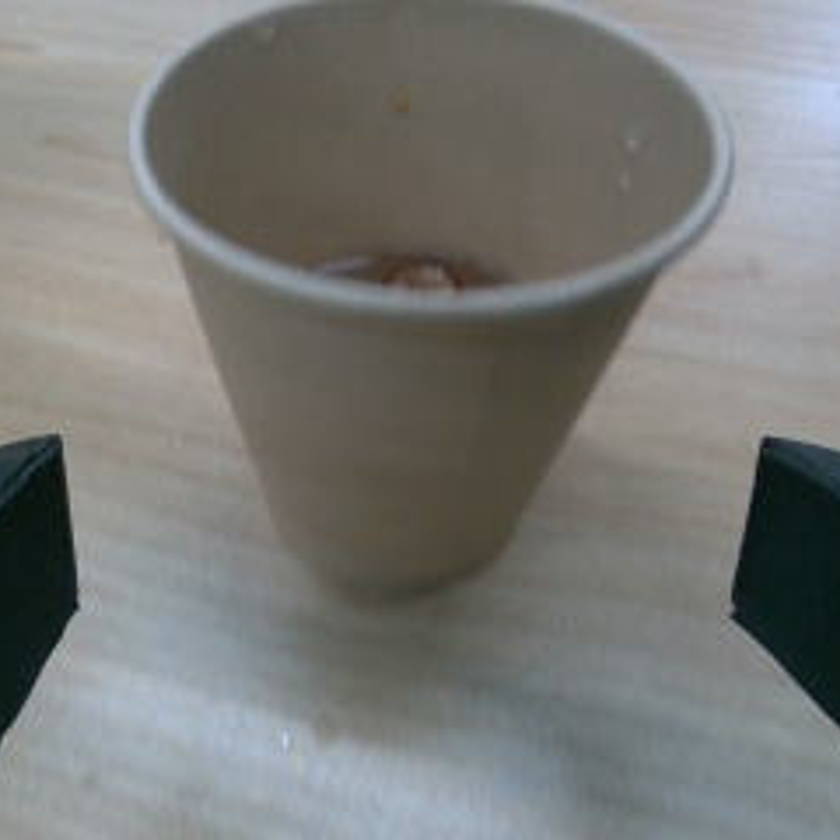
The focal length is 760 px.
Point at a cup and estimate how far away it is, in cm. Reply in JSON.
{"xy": [460, 138], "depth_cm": 13.8}
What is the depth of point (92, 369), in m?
0.18
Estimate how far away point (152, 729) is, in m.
0.13
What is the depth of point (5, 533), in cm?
7.3
